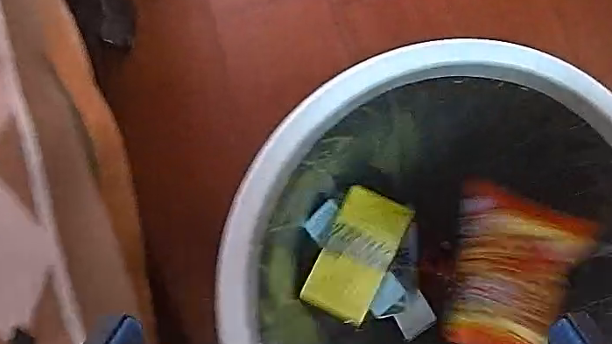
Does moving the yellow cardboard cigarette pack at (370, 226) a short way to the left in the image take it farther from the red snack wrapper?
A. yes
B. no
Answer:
A. yes
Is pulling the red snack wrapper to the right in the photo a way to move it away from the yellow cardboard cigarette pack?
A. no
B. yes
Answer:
B. yes
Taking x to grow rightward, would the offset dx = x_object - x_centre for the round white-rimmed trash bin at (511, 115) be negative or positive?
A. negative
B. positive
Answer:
B. positive
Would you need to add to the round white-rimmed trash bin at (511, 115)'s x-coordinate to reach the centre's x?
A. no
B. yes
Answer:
A. no
